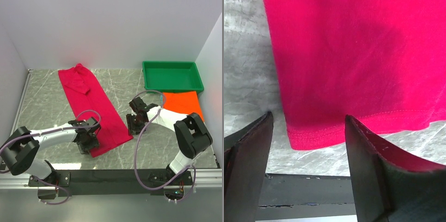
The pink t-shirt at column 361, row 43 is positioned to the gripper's right.
